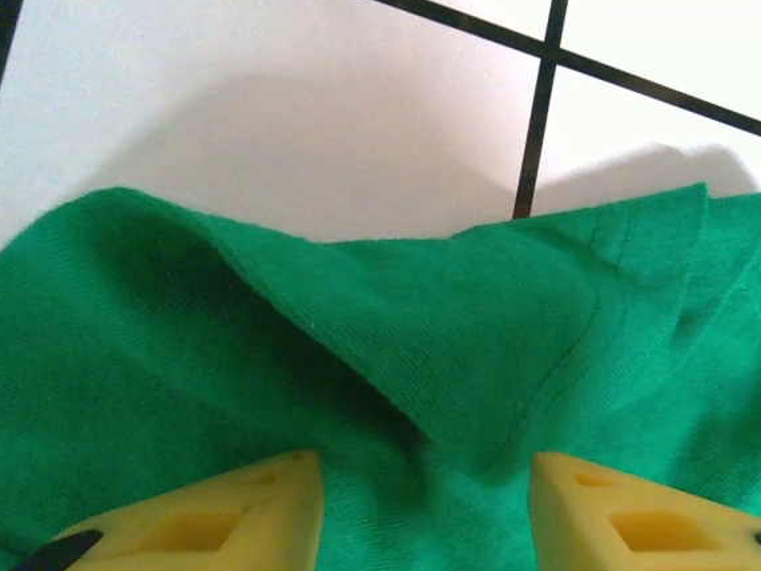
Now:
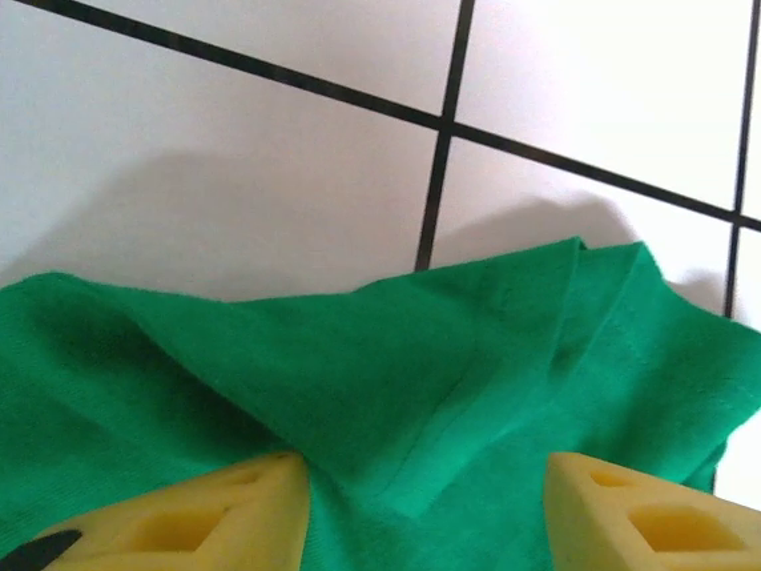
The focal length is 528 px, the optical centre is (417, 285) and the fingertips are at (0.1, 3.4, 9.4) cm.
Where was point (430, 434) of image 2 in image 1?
[540, 404]
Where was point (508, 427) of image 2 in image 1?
[621, 402]
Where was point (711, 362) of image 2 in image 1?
out of view
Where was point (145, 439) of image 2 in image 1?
[216, 397]
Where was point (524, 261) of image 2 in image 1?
[644, 209]
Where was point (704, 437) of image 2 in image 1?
out of view
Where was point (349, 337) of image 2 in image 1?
[457, 282]
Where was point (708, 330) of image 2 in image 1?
out of view
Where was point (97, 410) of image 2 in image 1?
[163, 361]
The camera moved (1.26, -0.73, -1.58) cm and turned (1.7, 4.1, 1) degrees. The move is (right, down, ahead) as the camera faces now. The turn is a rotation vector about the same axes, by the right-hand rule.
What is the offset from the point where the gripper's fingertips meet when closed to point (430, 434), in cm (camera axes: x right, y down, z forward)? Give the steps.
Match in image 1: (540, 404)
Lens distortion: small
Without the rotation = (540, 404) rotated by (-1.7, -4.1, -1) degrees = (504, 417)
Disparity in x = 504 - 430 = 74 px
Pixels from centre = 504 - 417 = 87 px
Depth = (focal length × move right - pixels from centre × move ahead) / disparity = (528 × 1.26 - 87 × (-1.58)) / 74 = (665.28 - (-137.46)) / 74 = 802.74 / 74 = 10.8 cm
Right of the camera = (x - centre x) × depth / focal length = (430 - 417) × 10.8 / 528 = 0.3 cm
Down from the camera = (y - centre y) × depth / focal length = (434 - 285) × 10.8 / 528 = 3.0 cm
From the fingertips = (right, down, depth) - fingertips = (0.3, 3.0, 10.8) - (0.1, 3.4, 9.4) = (0.2, -0.4, 1.4) cm
Between the fingers? maybe
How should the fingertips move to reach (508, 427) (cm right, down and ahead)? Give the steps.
Match in image 1: (621, 402)
Lens distortion: small
Without the rotation = (621, 402) rotated by (-1.7, -4.1, -1) degrees = (582, 412)
Disparity in x = 582 - 508 = 74 px
Pixels from centre = 582 - 417 = 165 px
Depth = (focal length × move right - pixels from centre × move ahead) / disparity = (528 × 1.26 - 165 × (-1.58)) / 74 = (665.28 - (-260.7)) / 74 = 925.98 / 74 = 12.5 cm
Right of the camera = (x - centre x) × depth / focal length = (508 - 417) × 12.5 / 528 = 2.2 cm
Down from the camera = (y - centre y) × depth / focal length = (427 - 285) × 12.5 / 528 = 3.4 cm
From the fingertips = (right, down, depth) - fingertips = (2.2, 3.4, 12.5) - (0.1, 3.4, 9.4) = (2.1, 0.0, 3.1) cm
Between the fingers? no
